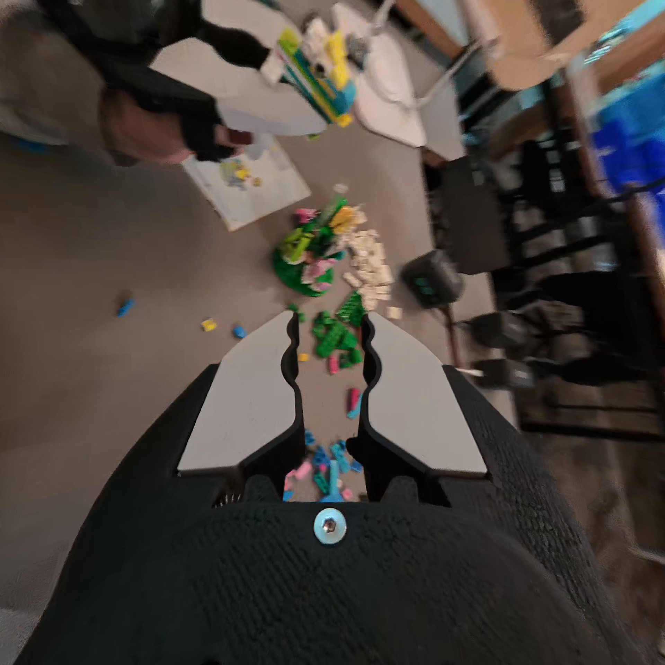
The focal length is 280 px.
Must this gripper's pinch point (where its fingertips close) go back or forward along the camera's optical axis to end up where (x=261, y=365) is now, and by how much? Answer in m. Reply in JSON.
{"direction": "back", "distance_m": 0.051}

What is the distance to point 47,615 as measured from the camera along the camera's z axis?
1.70 inches

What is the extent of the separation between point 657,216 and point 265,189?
1939 mm

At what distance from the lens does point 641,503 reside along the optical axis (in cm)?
275.5

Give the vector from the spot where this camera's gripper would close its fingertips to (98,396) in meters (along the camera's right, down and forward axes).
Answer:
(-0.177, 0.056, 0.067)

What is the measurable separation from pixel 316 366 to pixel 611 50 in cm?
309.8

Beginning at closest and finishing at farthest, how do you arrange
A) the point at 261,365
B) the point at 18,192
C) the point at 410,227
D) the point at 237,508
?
1. the point at 237,508
2. the point at 261,365
3. the point at 18,192
4. the point at 410,227

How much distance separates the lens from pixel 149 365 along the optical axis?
9.17 inches

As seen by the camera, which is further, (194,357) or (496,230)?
(496,230)

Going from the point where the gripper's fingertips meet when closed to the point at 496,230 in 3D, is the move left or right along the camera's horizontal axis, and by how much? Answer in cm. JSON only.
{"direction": "right", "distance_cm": 31.5}

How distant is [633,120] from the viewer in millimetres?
1411

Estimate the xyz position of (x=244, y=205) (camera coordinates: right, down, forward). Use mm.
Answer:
(-97, -139, 307)

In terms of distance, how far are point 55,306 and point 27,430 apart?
0.287ft

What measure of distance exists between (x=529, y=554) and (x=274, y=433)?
0.06m

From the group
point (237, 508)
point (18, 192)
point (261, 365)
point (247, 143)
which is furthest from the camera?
point (18, 192)

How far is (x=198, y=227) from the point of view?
0.905 ft

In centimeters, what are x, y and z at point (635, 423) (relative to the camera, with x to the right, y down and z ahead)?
(297.7, 89.5, 274.5)

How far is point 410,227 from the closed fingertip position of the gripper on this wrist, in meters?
0.39

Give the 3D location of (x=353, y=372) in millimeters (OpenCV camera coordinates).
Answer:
(26, 50, 349)

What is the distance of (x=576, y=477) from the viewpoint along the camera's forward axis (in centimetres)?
231.4

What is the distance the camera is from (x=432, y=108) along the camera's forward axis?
593 mm

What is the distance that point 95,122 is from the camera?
0.628 ft

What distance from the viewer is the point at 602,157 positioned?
1.35 metres

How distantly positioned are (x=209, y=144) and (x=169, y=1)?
0.07 meters

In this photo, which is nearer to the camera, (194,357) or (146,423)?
(146,423)

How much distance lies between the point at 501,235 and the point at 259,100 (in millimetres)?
533

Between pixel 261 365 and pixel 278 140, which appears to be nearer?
pixel 261 365
